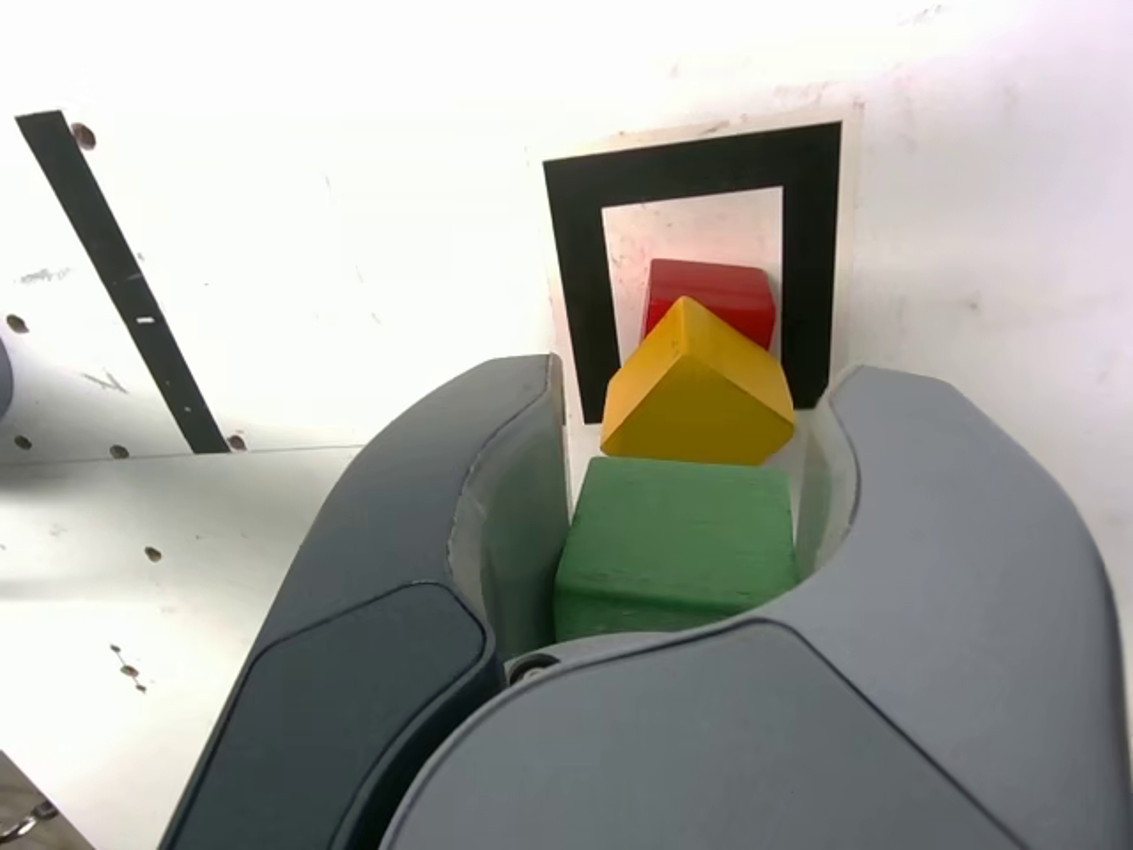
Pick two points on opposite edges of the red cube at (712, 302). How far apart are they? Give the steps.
Physical size ~ 4.0 cm
Endpoints: (646, 296), (775, 309)
Apparent size = sqrt((775 - 646)**2 + (309 - 296)**2) = 130 px
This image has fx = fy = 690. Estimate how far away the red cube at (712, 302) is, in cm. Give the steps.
Depth = focal length * physical size / apparent size = 690 * 4.0 / 130 = 21.2 cm
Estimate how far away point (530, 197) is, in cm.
24.4
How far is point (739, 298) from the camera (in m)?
0.223
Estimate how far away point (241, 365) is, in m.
0.297
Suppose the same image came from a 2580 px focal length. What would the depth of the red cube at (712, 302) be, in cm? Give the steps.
Depth = focal length * physical size / apparent size = 2580 * 4.0 / 130 = 79.4 cm
